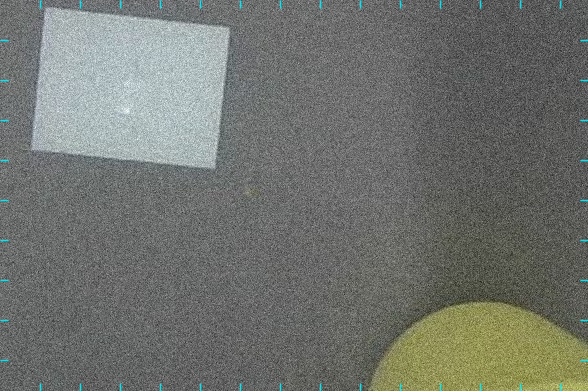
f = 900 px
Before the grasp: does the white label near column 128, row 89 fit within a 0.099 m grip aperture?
Yes.
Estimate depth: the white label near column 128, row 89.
0.220 m.
